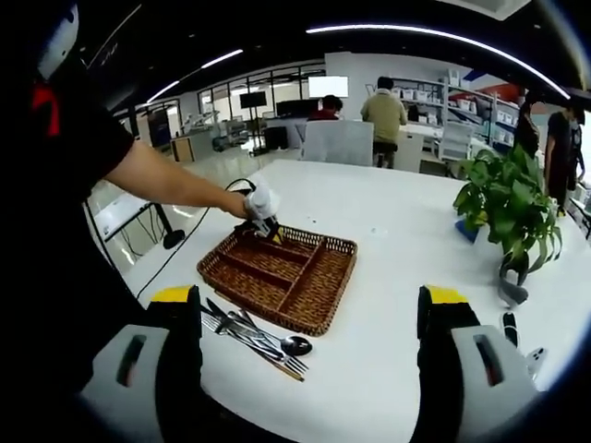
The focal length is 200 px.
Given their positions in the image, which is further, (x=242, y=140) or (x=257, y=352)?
(x=242, y=140)

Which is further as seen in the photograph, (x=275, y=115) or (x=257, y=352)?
(x=275, y=115)

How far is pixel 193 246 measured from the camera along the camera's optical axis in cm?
57.9

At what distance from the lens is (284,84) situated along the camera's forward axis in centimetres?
546.3

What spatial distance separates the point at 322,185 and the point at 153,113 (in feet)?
23.27

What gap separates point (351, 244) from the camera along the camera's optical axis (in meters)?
0.49

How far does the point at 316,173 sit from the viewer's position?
1.04m

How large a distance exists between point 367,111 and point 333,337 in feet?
7.86

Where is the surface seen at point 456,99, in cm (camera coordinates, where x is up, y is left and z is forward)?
(271.3, -383.3, 327.8)

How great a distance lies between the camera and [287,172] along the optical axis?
1.11 m

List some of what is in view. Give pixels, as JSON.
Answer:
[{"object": "wicker tray", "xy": [318, 323]}, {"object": "potted plant", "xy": [507, 208]}]

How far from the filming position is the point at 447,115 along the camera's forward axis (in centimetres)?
362.4

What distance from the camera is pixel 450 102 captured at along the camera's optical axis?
344.1 centimetres

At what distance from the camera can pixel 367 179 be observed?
37.20 inches

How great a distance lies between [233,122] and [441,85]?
6.16m

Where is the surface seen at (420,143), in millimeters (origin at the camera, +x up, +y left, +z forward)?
(914, -1680, 2402)

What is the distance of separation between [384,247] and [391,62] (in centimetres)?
553.6

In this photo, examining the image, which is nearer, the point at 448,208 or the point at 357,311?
the point at 357,311
